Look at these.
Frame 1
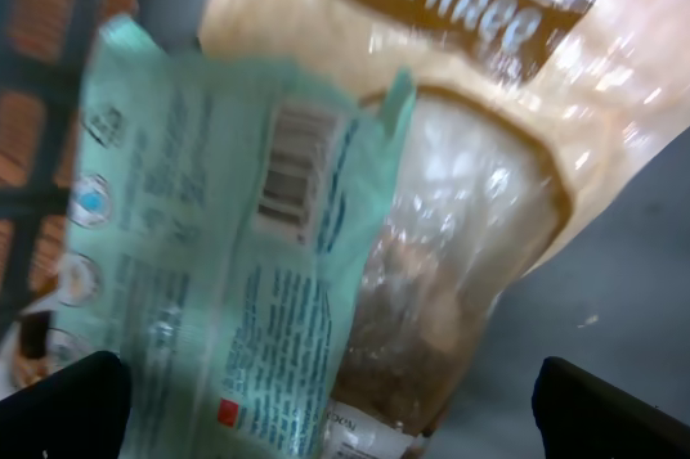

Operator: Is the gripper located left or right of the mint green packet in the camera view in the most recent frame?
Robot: right
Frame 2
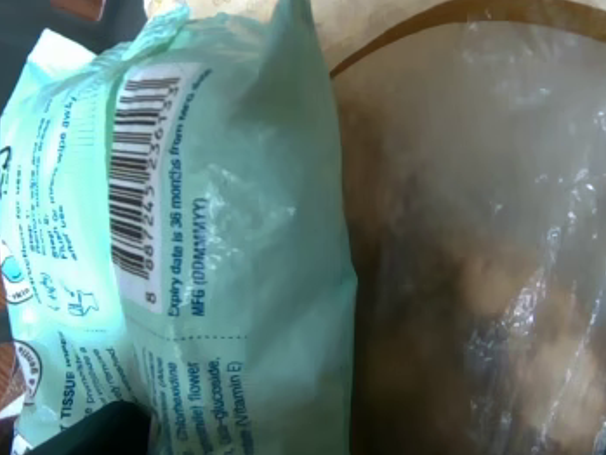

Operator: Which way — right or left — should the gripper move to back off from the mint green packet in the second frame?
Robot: right
